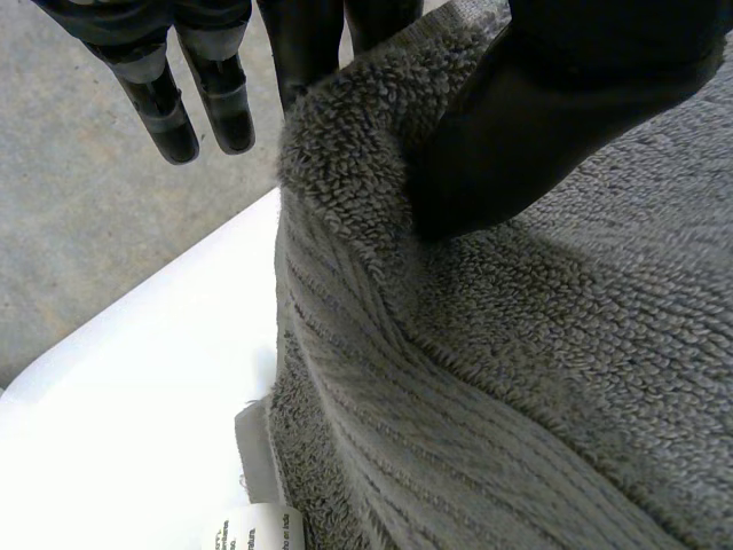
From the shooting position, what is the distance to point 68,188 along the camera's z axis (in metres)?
0.497

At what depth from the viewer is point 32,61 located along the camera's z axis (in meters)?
0.453

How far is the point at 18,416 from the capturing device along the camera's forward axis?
41.5cm

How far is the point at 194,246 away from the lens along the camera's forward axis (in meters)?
0.568

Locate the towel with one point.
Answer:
[504,367]

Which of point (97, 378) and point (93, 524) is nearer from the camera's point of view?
point (93, 524)

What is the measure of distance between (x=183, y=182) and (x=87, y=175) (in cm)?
10.1

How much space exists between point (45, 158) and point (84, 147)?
0.131ft

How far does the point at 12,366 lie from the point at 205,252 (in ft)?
0.868

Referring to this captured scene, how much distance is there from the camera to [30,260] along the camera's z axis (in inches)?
19.73

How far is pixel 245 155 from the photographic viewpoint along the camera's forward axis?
57.0cm

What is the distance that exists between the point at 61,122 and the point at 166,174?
0.114 metres

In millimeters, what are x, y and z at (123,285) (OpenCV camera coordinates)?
(-301, 9, 551)

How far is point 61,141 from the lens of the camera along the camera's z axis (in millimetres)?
482

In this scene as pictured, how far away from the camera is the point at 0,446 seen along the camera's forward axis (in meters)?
0.385

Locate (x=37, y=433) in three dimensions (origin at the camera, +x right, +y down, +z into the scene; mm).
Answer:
(-273, 128, 368)

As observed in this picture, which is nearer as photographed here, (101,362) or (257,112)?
(101,362)

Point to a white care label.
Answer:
(254, 531)

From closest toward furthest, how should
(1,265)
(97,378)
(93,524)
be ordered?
(93,524), (97,378), (1,265)
